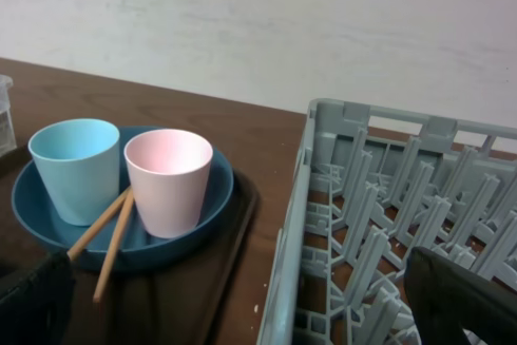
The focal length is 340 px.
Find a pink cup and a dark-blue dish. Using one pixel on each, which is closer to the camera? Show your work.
Pink cup: pixel (167, 153), depth: about 32.5 cm
Dark-blue dish: pixel (148, 251), depth: about 26.5 cm
Comparison: 26.5 < 32.5
Closer: dark-blue dish
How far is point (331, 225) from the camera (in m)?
0.340
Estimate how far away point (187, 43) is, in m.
0.606
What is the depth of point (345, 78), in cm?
55.3
